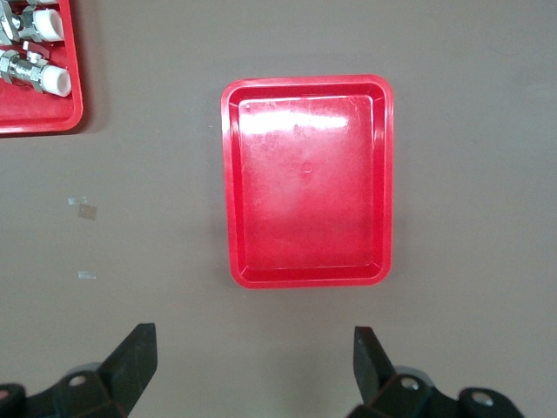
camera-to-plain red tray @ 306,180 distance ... 56.0 cm.
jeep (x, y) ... No jeep in view.
